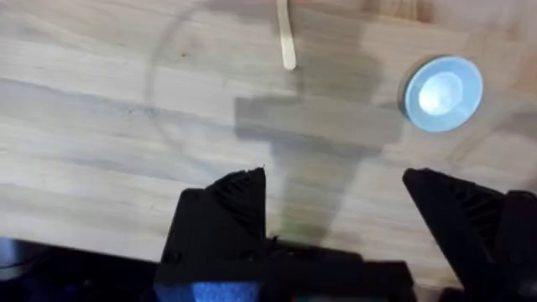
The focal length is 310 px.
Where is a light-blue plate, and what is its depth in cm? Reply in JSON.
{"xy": [445, 87], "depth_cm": 32.6}
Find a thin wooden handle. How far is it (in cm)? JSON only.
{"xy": [286, 33], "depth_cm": 31.8}
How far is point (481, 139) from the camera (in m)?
0.35
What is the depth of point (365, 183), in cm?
37.5
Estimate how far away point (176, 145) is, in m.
0.37
